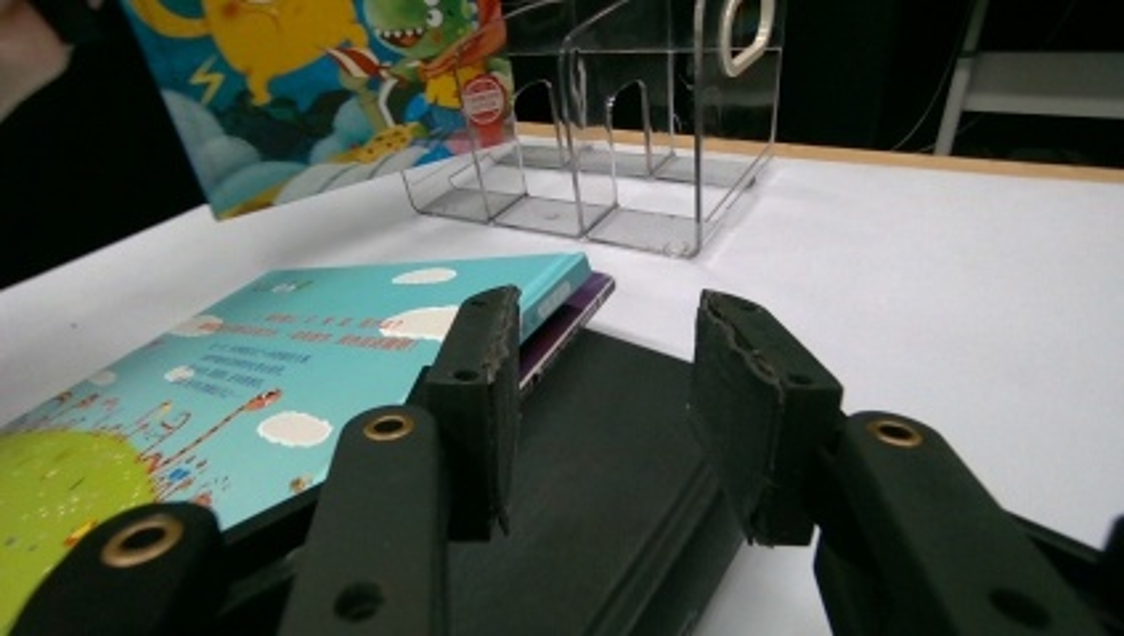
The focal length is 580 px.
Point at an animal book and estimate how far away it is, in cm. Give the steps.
Position in the image: (324, 94)
Edges: (168, 109), (510, 109)
Size in pixels = 510 - 168 = 342 px
Physical size ≈ 22.2 cm
Distance = focal length * physical size / size in pixels = 580 * 22.2 / 342 = 37.6 cm
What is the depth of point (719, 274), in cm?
32.3
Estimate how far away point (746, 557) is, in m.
0.187
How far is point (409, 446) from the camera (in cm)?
6.8
